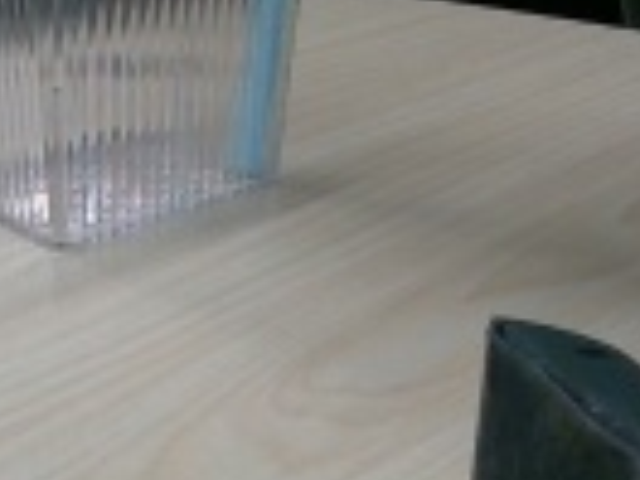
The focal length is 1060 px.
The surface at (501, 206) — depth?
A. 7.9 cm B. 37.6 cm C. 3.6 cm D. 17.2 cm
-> B
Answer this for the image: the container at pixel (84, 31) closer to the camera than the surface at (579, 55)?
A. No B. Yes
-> B
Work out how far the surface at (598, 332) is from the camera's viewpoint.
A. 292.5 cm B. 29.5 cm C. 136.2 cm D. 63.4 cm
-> B
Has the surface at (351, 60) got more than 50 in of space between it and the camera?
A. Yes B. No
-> B
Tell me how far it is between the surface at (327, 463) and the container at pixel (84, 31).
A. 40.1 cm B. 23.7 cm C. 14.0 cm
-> C
